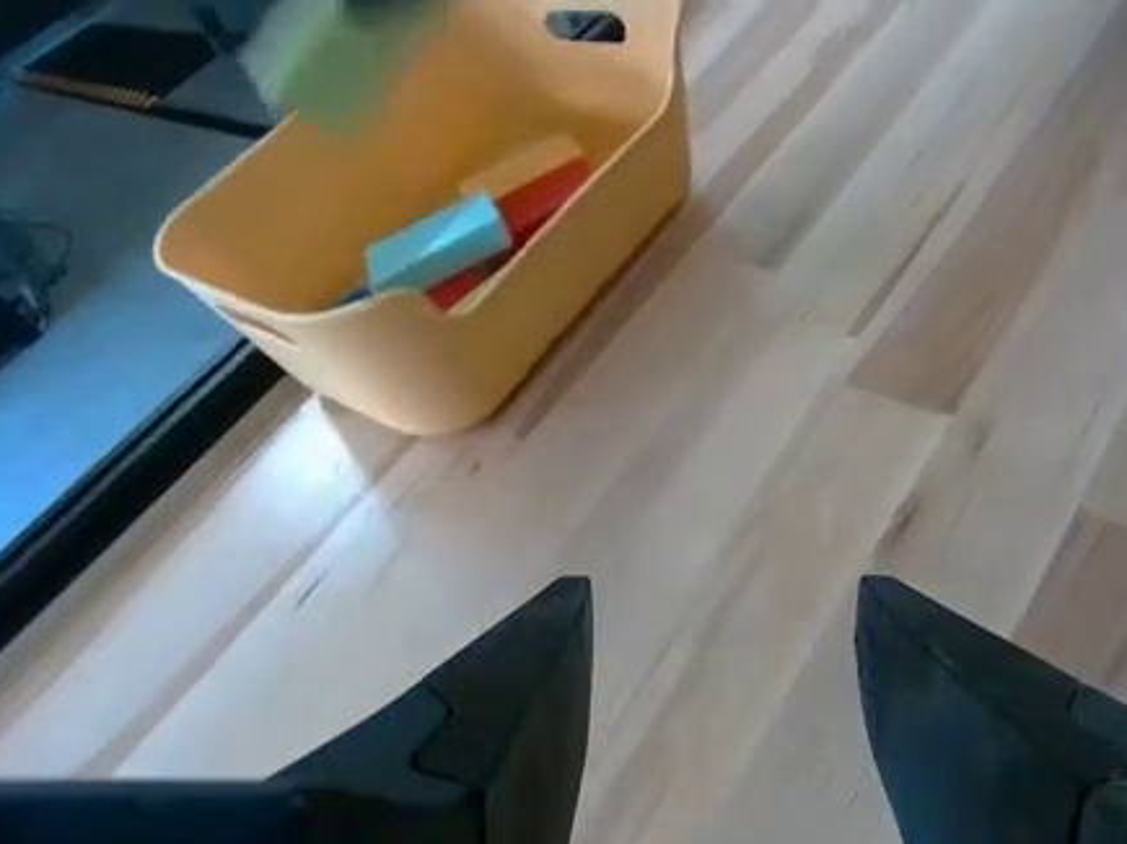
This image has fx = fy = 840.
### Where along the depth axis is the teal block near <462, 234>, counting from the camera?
About 34.3cm.

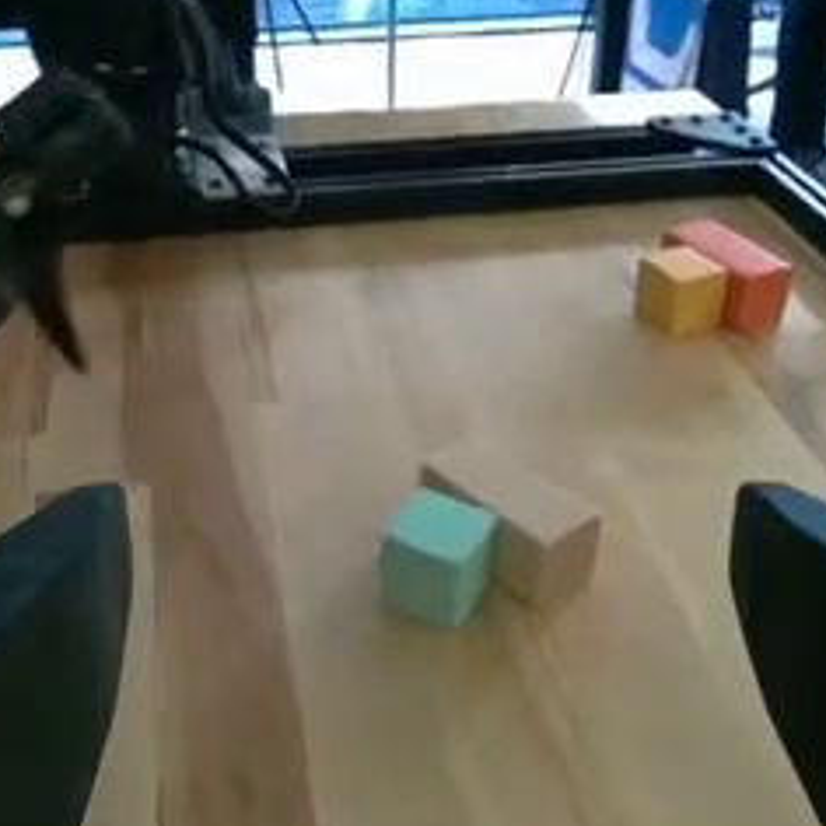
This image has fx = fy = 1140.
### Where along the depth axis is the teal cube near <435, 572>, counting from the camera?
About 36.9cm.

